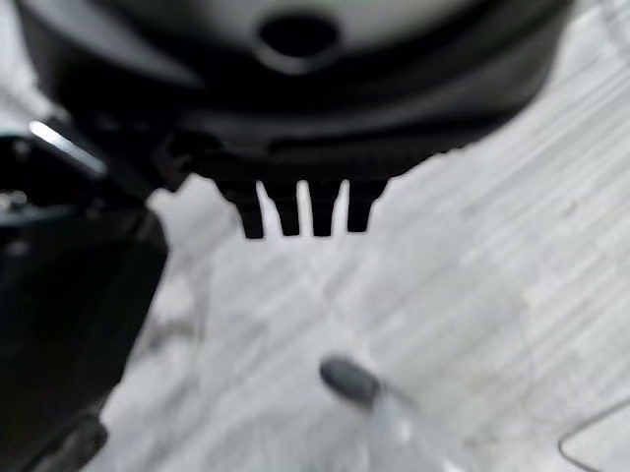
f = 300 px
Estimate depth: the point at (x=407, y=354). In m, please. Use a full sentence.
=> Seen from the camera, the point at (x=407, y=354) lies at a depth of 0.597 m.
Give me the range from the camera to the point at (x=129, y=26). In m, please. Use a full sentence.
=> The depth of the point at (x=129, y=26) is 0.044 m.
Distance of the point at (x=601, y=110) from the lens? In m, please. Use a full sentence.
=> The distance from the camera to the point at (x=601, y=110) is 0.669 m.
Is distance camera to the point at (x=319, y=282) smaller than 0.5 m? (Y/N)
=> N.
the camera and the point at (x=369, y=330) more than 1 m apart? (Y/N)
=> N.
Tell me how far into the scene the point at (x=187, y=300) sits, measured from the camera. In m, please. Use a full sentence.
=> The distance between the lens and the point at (x=187, y=300) is 0.625 m.
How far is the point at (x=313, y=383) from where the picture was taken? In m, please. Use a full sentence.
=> In this image, the depth of the point at (x=313, y=383) is roughly 0.586 m.
